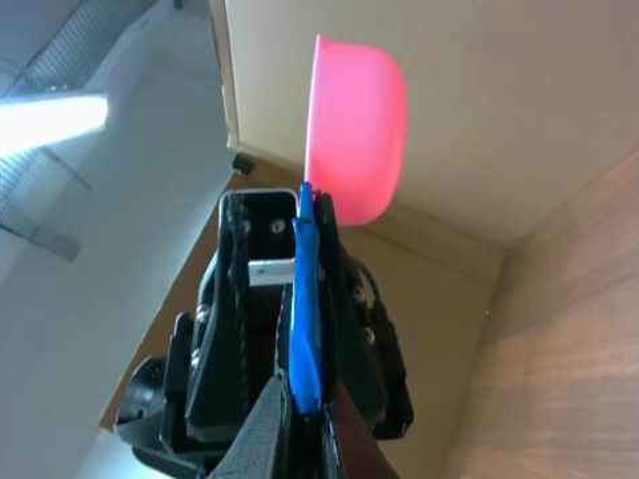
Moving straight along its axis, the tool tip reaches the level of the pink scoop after 7.4 centimeters.
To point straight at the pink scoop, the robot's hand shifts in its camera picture up.
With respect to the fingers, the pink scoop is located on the right.
